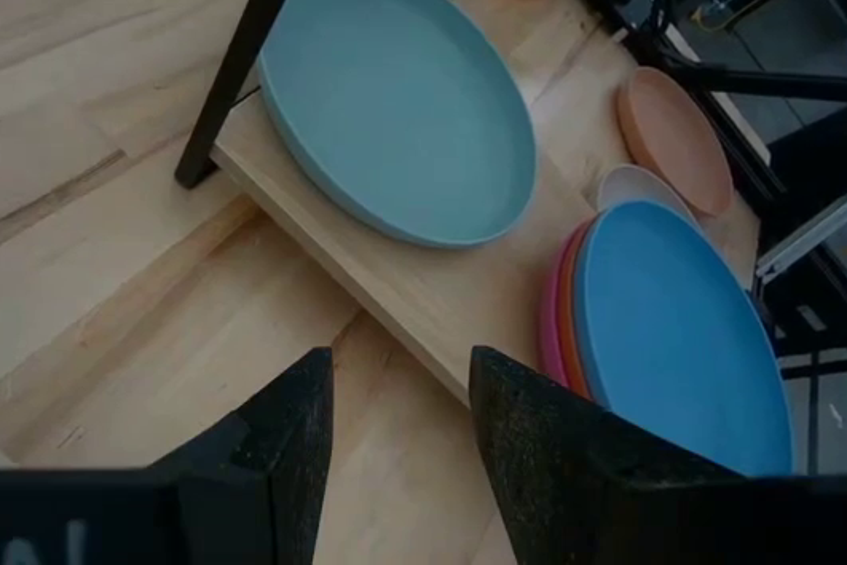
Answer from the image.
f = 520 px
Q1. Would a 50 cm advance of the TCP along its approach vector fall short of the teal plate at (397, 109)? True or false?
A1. False

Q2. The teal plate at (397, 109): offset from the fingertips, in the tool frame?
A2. 1.0 cm to the right, then 4.8 cm up, then 21.3 cm forward

